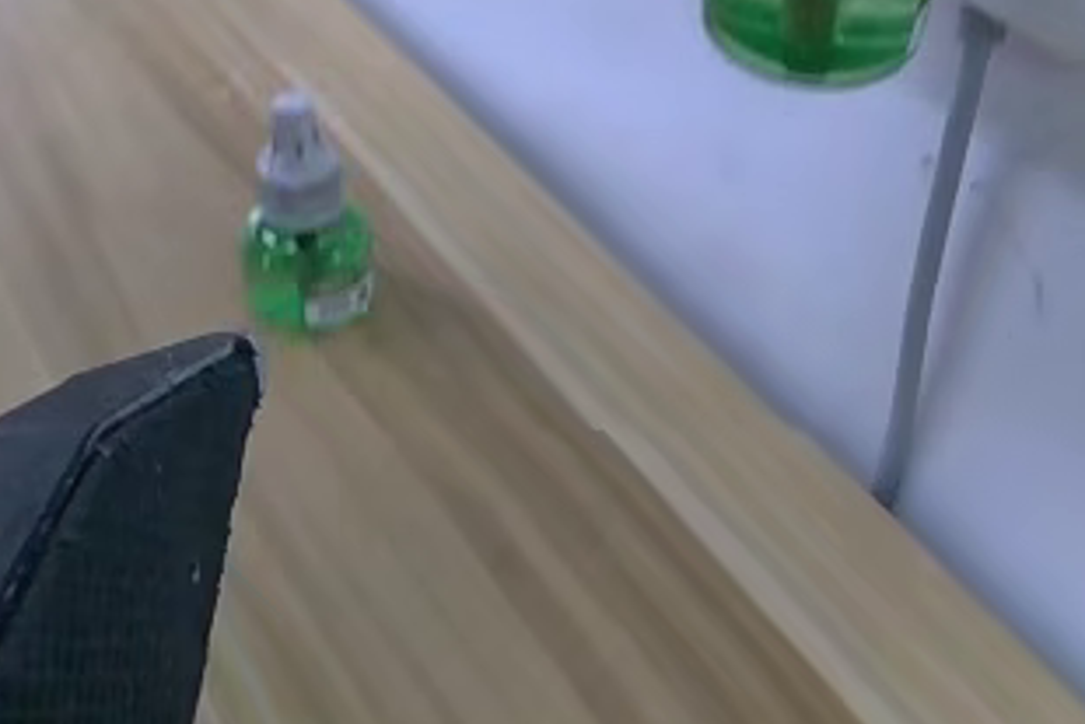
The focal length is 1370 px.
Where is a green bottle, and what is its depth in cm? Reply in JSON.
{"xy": [306, 246], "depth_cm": 43.9}
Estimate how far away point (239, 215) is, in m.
0.50
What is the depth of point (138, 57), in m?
0.59
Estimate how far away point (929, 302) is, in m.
0.40
